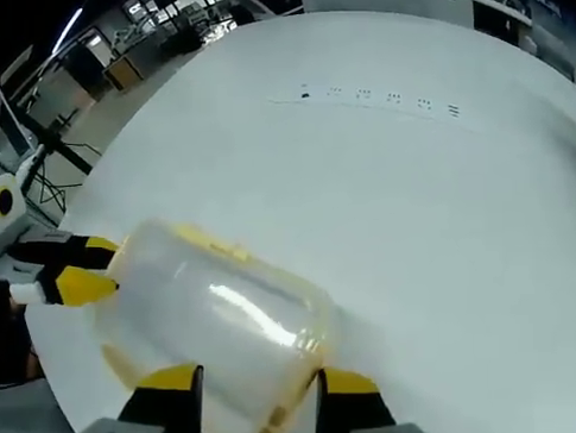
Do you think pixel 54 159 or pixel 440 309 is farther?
pixel 54 159

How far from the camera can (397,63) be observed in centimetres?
34.4

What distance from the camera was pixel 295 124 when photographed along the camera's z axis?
309mm

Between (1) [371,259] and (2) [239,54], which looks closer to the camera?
(1) [371,259]

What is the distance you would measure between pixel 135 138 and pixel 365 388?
0.579m

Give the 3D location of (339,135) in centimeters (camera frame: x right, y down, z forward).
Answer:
(6.1, -9.5, 27.8)

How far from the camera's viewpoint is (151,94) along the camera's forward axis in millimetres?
2579

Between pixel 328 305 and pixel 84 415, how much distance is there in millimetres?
344

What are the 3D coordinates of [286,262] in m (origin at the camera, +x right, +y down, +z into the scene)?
(-0.001, 0.039, 0.213)

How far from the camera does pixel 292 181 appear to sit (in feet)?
0.850

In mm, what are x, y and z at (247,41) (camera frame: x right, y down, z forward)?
(-98, -532, 610)

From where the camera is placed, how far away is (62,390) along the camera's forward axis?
18.5cm

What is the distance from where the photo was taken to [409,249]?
19.0cm

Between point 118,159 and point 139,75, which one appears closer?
point 118,159

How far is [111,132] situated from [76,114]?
2484 millimetres

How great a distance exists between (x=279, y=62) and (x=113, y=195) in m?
0.408

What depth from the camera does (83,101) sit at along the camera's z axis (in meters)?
3.372

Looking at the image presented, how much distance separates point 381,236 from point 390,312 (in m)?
0.064

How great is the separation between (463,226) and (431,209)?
1.37 inches

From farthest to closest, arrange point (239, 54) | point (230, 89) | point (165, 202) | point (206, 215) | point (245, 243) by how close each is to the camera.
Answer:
point (239, 54) > point (230, 89) > point (165, 202) > point (206, 215) > point (245, 243)

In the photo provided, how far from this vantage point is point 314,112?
12.32 inches

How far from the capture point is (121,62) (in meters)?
2.855

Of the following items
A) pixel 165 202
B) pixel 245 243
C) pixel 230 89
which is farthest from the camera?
pixel 230 89
